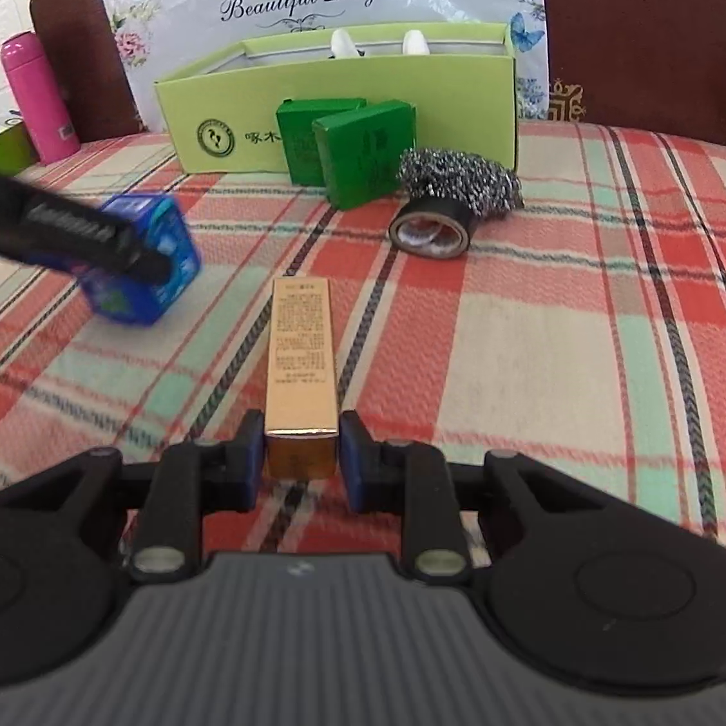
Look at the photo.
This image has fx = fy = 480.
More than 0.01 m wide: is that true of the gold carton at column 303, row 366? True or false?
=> True
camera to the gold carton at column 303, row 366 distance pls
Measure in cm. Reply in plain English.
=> The range from the camera to the gold carton at column 303, row 366 is 14.4 cm.
